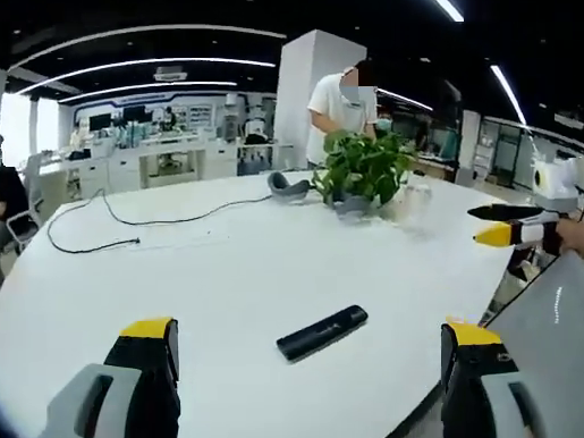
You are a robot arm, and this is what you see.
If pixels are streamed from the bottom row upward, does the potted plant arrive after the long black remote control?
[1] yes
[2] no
1
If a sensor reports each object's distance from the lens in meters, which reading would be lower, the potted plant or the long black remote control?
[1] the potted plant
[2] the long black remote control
2
